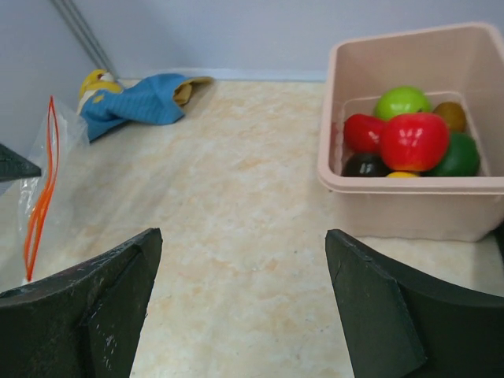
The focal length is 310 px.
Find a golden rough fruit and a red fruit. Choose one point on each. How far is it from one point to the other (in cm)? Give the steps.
Golden rough fruit: pixel (450, 110), depth ~ 44.4 cm
Red fruit: pixel (413, 139), depth ~ 36.1 cm
Difference in the image plane ~ 11.4 cm
Depth difference = 44.4 - 36.1 = 8.3 cm
Straight-line distance = sqrt(difference in the image plane**2 + depth difference**2) = sqrt(11.4**2 + 8.3**2) = 14.1 cm
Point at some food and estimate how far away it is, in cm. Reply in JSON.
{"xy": [402, 100], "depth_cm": 45.4}
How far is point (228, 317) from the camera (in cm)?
40.1
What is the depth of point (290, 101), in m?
0.646
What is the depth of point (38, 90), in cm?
79.2
